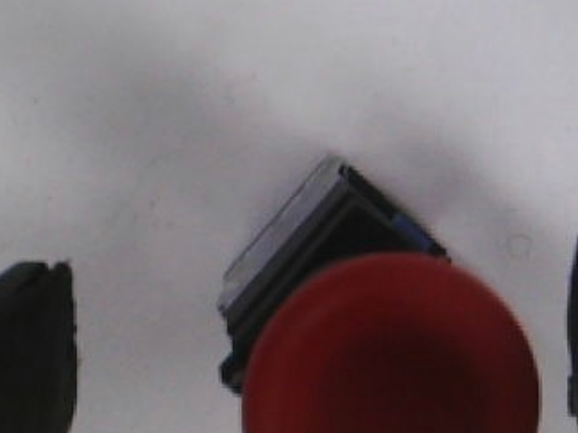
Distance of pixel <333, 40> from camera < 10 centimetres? No
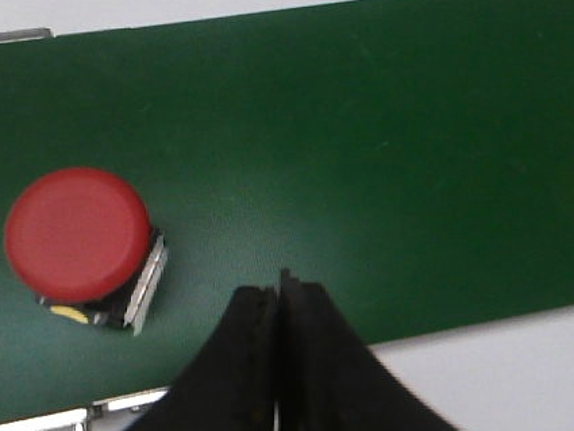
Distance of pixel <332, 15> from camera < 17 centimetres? No
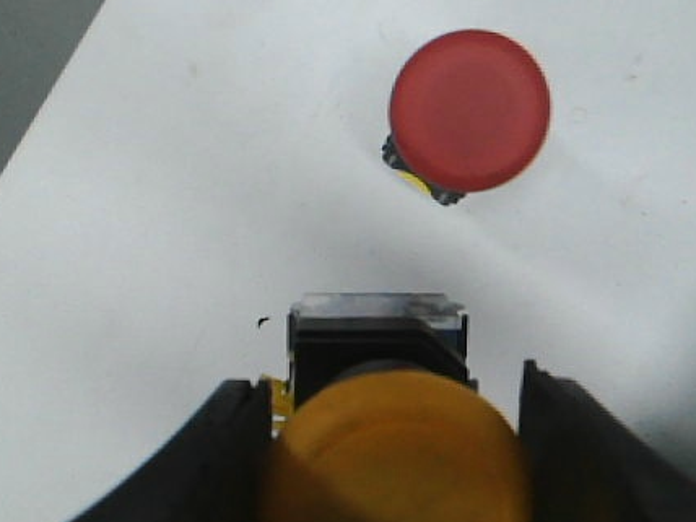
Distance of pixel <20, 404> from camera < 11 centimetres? No
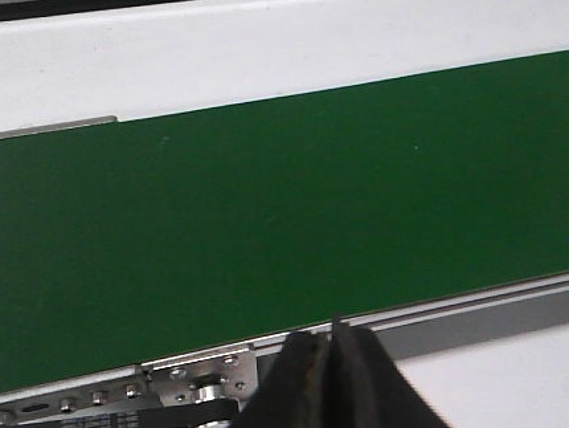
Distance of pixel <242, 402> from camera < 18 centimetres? No
